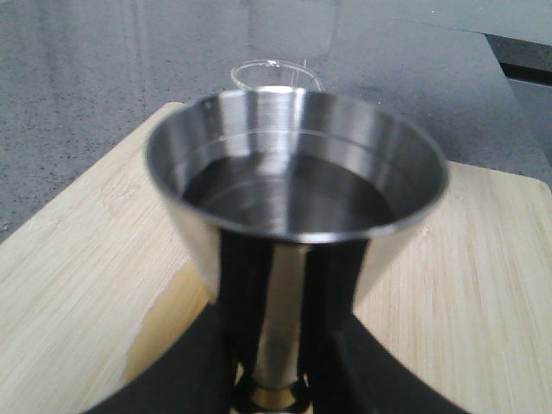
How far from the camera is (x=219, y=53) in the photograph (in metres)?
0.479

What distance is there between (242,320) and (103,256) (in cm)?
14.7

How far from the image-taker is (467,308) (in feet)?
0.642

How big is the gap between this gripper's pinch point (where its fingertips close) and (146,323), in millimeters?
79

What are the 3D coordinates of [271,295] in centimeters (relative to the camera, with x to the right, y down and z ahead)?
(-0.1, 1.5, 6.2)

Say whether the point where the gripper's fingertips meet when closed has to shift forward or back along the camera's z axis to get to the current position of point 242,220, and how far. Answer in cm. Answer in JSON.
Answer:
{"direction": "back", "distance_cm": 2.5}

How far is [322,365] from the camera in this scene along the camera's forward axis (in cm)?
9.0

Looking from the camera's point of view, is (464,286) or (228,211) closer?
(228,211)

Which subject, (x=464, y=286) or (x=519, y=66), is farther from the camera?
(x=519, y=66)

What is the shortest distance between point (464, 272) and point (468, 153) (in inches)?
6.70

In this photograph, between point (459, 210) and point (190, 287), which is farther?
point (459, 210)

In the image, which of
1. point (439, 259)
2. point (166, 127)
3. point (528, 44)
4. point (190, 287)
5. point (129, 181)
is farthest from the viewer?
point (528, 44)

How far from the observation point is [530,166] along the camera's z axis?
345 millimetres

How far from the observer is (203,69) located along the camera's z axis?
0.438m

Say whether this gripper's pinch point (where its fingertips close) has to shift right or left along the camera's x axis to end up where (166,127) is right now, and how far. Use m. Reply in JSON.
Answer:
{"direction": "left", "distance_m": 0.019}

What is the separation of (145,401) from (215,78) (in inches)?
15.36

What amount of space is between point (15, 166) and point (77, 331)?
0.517 feet

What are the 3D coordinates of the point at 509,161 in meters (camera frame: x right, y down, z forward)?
(0.189, -0.023, 0.349)

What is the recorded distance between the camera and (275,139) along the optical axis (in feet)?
0.297

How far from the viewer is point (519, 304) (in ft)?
0.658

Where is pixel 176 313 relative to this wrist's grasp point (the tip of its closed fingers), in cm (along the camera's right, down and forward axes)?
(-4.1, 1.8, 6.1)

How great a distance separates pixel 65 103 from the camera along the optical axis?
34.9 cm

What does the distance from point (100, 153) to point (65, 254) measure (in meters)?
0.117

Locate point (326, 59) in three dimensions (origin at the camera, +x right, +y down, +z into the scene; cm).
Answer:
(5.9, -15.4, 50.4)

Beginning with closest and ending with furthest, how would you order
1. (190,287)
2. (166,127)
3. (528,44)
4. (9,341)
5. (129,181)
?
(166,127), (9,341), (190,287), (129,181), (528,44)

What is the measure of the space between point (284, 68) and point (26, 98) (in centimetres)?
24.2

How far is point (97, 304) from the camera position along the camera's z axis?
177 mm
